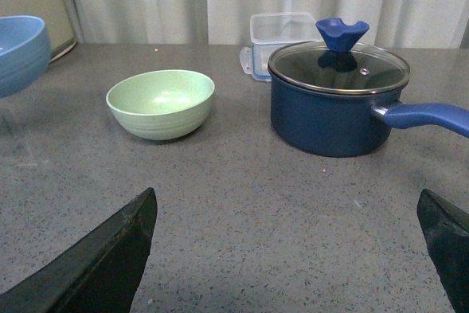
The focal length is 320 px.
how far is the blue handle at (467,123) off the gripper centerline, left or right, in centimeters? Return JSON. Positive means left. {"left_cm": -16.5}
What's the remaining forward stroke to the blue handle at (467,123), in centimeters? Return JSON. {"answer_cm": 14.8}
